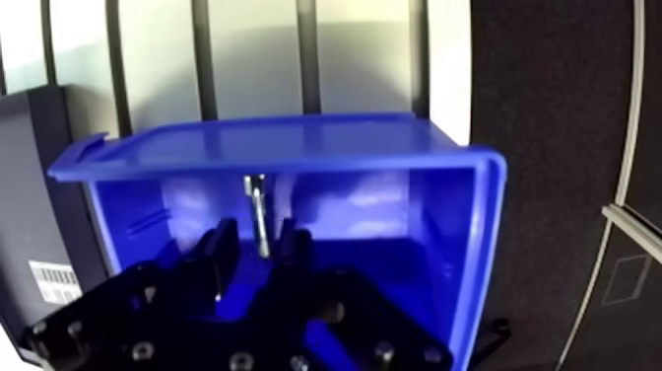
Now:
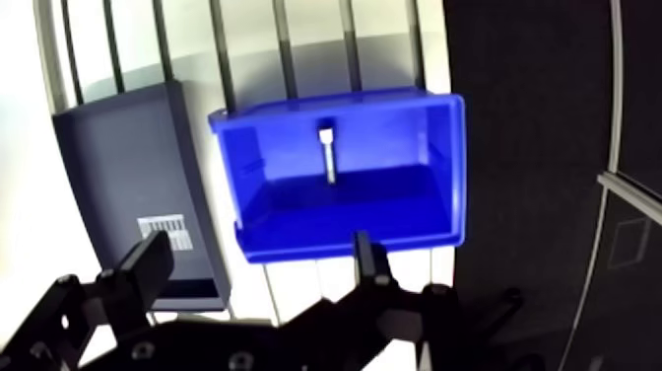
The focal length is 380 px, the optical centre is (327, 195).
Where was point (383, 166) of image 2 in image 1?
[348, 237]
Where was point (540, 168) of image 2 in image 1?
[543, 195]
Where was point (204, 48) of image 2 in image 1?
[94, 40]
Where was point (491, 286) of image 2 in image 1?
hidden
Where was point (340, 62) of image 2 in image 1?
[289, 65]
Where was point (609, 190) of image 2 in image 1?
[613, 224]
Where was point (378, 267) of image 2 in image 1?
moved
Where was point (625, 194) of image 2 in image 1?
[628, 229]
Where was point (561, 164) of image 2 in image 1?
[565, 192]
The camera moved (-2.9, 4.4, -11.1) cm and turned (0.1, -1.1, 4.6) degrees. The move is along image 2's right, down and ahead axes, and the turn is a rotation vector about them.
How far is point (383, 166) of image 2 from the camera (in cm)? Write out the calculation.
In image 1: (348, 237)
Lens distortion: small
Corrected for the turn = (348, 237) rotated by (-0.1, 1.1, -4.6) degrees = (359, 236)
Disparity in y = 236 − 166 = 70 px
Pixels from centre = 236 − 195 = 41 px
Depth = (focal length × move down − pixels from centre × move ahead) ÷ disparity = (380 × 4.4 − 41 × (-11.1)) ÷ 70 = (1672 − (-455.1)) ÷ 70 = 2127.1 ÷ 70 = 30.4 cm
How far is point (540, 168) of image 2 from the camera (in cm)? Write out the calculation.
In image 1: (543, 195)
Lens distortion: too large to triangulate
Estimated depth ≈ 127.1 cm
